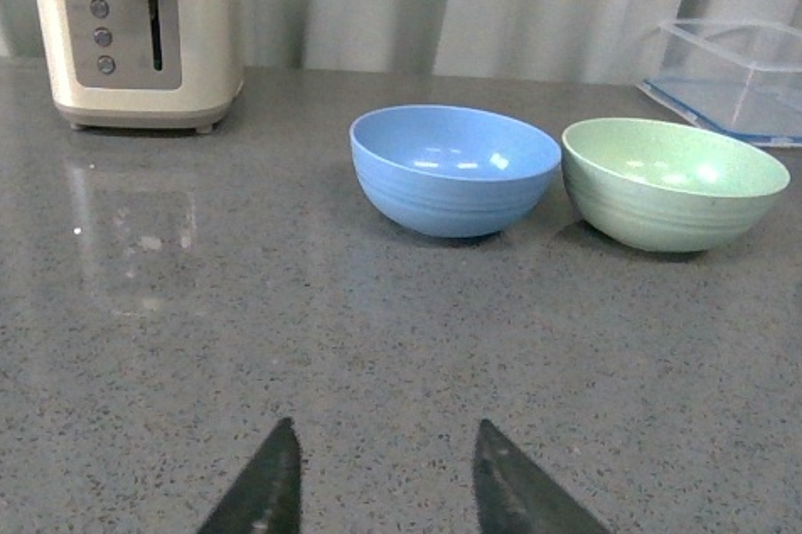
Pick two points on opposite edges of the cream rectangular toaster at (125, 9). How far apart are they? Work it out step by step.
Actual size: about 15.3 cm
Endpoints: (39, 10), (237, 8)
Size in pixels = sqrt((237 - 39)^2 + (10 - 8)^2) = 198 px
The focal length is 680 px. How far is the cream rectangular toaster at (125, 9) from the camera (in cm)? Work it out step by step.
Distance from the camera = focal length * actual size / size in pixels = 680 * 15.3 / 198 = 52.5 cm
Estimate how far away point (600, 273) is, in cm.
41.0
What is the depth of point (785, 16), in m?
0.75
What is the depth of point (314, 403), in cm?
29.8
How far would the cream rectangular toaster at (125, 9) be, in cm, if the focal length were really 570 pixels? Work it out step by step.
Distance from the camera = focal length * actual size / size in pixels = 570 * 15.3 / 198 = 44.0 cm
